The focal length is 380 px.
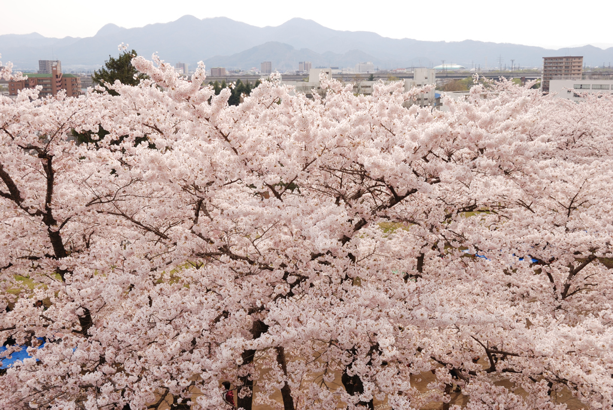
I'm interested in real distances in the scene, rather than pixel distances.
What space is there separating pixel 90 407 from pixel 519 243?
764 centimetres

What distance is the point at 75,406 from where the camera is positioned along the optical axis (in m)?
4.50

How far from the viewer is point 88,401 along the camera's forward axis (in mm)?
4434

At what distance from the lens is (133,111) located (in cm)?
944

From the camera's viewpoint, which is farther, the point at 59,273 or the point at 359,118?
the point at 59,273

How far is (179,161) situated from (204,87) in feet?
3.81

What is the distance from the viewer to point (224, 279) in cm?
586

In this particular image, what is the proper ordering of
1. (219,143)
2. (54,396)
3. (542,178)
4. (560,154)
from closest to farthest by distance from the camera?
1. (54,396)
2. (219,143)
3. (542,178)
4. (560,154)

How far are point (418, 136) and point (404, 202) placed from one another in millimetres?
2221

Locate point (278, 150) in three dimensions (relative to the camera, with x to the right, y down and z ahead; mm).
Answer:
(-458, -897, 6336)

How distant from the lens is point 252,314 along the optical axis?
604cm

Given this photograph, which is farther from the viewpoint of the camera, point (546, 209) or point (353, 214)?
point (546, 209)

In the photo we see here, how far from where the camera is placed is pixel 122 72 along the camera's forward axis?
843 inches

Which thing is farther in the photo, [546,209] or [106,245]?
[546,209]

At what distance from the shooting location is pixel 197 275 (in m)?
6.18

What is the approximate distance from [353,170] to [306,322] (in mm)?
2776

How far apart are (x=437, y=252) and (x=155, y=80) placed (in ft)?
22.4

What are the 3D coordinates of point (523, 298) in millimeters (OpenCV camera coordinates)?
(4859, 2104, 8617)

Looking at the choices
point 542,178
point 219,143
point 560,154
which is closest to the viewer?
point 219,143

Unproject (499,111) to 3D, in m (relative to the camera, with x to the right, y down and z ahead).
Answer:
(3.05, -1.48, 6.08)

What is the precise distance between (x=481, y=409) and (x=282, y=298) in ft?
11.5

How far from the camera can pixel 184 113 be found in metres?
6.26

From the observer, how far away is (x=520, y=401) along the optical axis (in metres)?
6.04
